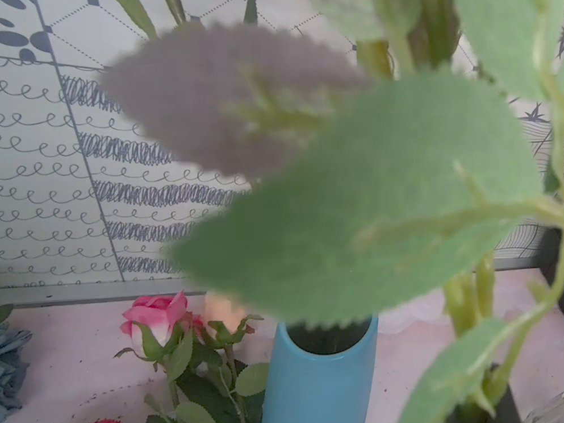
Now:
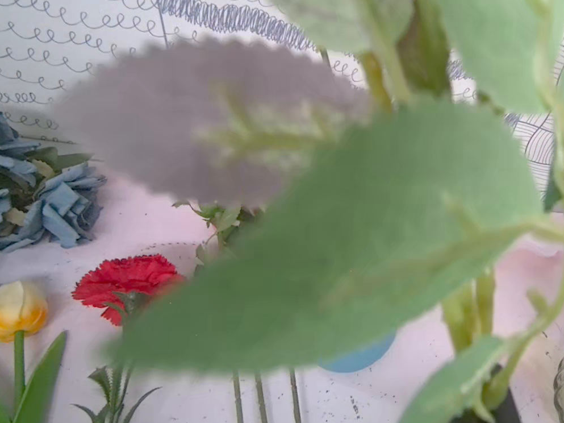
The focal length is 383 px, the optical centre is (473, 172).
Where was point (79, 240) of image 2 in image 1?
[8, 412]
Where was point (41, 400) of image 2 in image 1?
out of view
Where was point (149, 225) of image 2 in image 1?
[86, 375]
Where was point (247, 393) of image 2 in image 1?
out of view
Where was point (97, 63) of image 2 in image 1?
[12, 210]
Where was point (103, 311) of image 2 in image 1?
out of view
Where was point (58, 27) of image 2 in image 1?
out of view
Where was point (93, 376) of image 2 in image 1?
out of view
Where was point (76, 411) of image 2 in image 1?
out of view
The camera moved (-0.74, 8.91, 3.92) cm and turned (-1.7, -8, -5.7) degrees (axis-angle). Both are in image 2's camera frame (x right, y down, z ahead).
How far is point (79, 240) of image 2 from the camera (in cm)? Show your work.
Same point in image 1: (8, 412)
Lens distortion: small, but non-square pixels can throw off triangulation
Depth by eye ≈ 36.5 cm
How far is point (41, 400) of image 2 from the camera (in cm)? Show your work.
Same point in image 1: out of view, so can't triangulate
Depth by eye ≈ 28.2 cm
